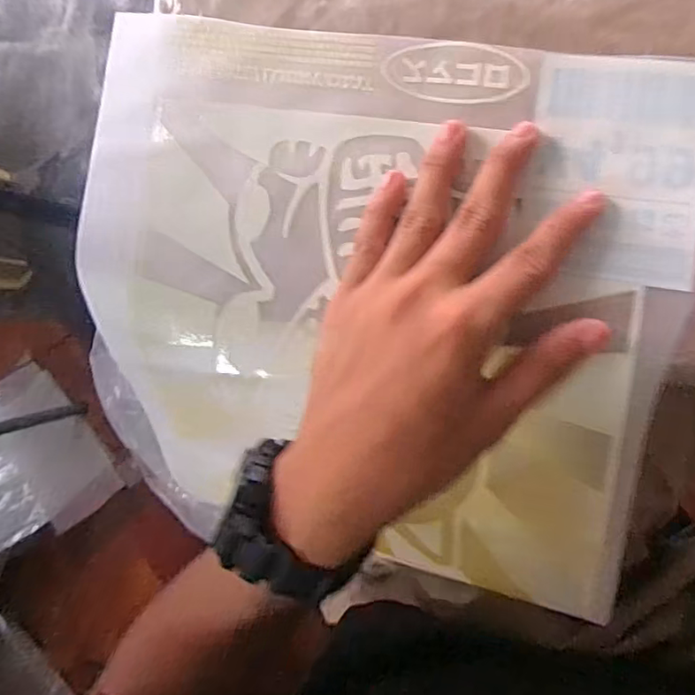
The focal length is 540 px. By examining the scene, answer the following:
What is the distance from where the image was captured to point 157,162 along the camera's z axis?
281 mm

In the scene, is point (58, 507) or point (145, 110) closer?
point (145, 110)

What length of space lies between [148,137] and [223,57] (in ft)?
0.18

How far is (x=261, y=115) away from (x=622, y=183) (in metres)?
0.17

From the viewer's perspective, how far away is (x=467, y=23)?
0.23 metres

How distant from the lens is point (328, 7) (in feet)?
0.82

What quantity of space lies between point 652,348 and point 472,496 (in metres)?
0.11

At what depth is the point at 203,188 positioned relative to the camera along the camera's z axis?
27.5cm

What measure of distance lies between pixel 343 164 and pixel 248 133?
0.168ft

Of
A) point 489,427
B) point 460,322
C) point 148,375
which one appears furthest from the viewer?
point 148,375

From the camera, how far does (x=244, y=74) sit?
26.4 centimetres

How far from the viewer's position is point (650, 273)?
0.21m

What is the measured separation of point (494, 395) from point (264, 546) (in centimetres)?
10.7

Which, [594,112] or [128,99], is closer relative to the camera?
[594,112]

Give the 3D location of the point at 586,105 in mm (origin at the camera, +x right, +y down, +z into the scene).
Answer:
(106, -108, 216)

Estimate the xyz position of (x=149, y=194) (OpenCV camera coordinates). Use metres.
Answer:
(-0.095, -0.077, 0.279)

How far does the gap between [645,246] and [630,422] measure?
0.251 ft

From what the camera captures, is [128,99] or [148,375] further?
[148,375]

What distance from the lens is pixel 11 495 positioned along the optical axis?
1.25m

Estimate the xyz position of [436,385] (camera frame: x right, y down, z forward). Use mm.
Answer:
(34, 13, 198)

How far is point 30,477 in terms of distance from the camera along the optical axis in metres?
1.25

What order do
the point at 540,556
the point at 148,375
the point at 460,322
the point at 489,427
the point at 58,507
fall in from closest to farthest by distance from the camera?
the point at 460,322 < the point at 489,427 < the point at 540,556 < the point at 148,375 < the point at 58,507

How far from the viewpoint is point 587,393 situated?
22.9 centimetres
